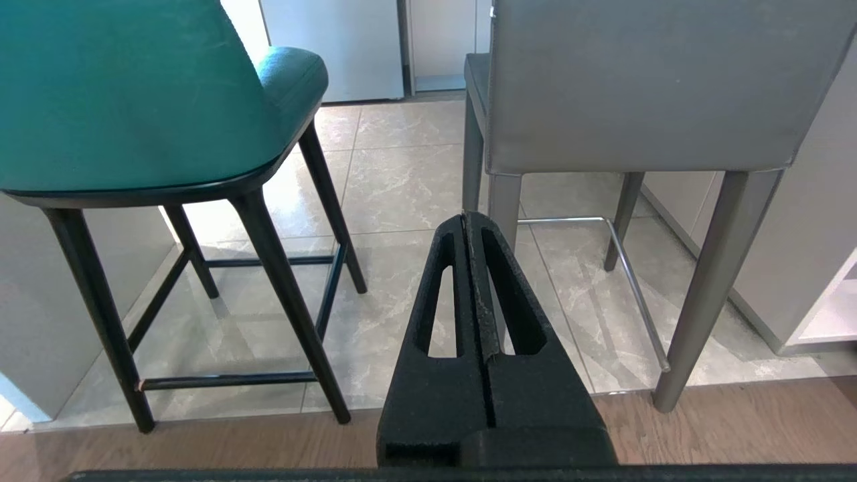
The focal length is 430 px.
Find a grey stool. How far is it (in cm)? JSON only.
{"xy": [643, 80], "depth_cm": 49.3}
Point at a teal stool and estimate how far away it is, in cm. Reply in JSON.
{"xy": [133, 94], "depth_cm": 44.9}
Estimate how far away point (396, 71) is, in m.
2.26
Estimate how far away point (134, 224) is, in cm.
122.1
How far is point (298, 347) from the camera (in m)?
1.06
